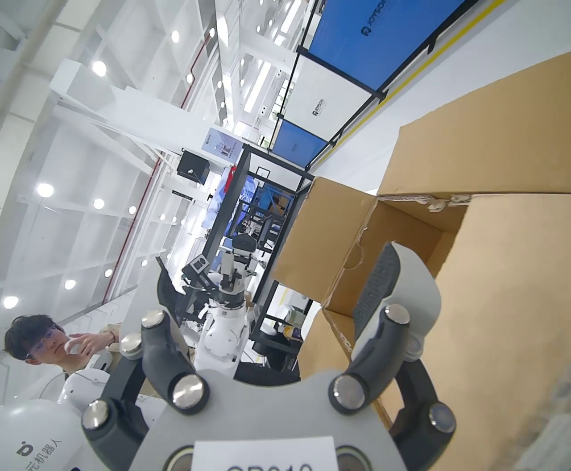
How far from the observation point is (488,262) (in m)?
0.164

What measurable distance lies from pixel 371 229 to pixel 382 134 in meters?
2.171

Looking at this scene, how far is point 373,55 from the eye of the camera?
202.9cm

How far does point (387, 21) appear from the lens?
5.492ft

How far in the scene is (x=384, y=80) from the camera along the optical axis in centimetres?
224.9

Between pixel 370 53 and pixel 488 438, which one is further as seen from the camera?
pixel 370 53

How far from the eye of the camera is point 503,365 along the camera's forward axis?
12.6cm

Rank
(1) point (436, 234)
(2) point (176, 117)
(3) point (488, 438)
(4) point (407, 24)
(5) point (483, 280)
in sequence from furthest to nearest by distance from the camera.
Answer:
(2) point (176, 117) → (4) point (407, 24) → (1) point (436, 234) → (5) point (483, 280) → (3) point (488, 438)

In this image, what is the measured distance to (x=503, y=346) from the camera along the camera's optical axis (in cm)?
13.1

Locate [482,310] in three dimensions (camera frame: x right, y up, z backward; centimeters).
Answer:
(15.5, -5.7, -15.6)

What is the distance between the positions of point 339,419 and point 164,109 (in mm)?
4477

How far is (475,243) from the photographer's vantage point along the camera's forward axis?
0.181 meters

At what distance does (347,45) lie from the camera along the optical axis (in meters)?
2.019

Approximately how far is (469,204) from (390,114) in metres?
2.430

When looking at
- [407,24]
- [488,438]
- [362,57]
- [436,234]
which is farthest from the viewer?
[362,57]

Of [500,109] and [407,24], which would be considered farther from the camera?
[407,24]

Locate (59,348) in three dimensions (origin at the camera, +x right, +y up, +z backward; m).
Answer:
(-0.956, -0.493, -0.893)

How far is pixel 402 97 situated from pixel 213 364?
2581 millimetres

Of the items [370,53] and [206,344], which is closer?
[206,344]

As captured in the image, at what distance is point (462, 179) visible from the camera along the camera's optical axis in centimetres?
20.9

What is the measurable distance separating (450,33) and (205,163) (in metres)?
3.292

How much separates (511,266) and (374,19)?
100.09 inches

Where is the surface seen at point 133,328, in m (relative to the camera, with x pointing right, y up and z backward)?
(-0.057, -0.037, -0.084)
